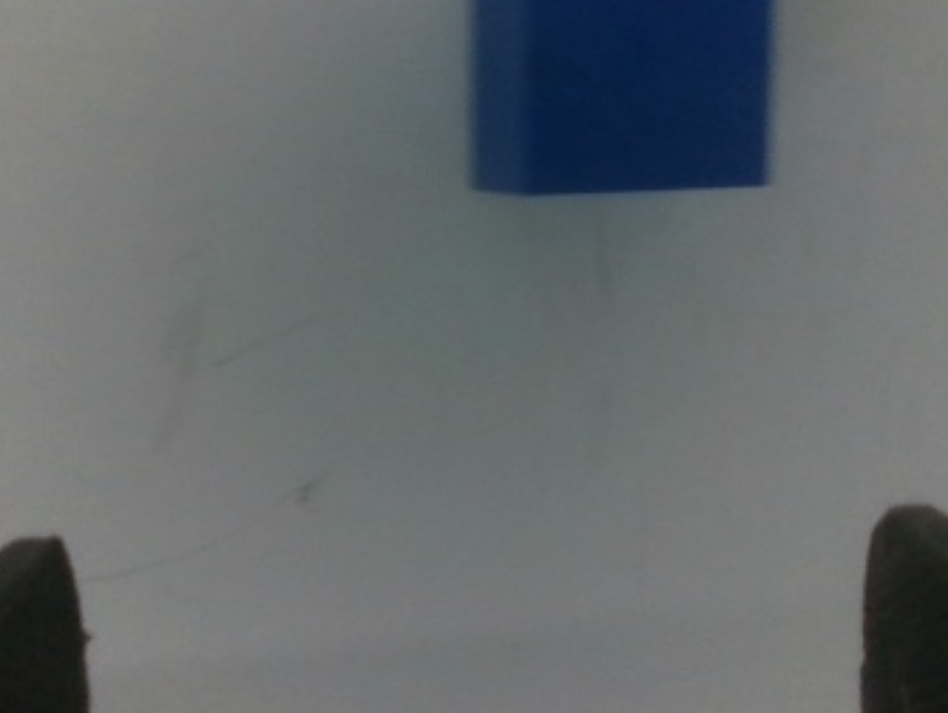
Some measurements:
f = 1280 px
**Question:** How far ahead of the fingertips is the blue cube, measured along the gripper's pointing direction? Report lengths in cm.
**Answer:** 13.8 centimeters

**Question:** To center the gripper on the blue cube, go left or right?
**Answer:** Right

**Question:** What's the end-effector-frame vertical offset between the gripper's line and the blue cube? Report lengths in cm.
**Answer:** Up 2.7 centimeters

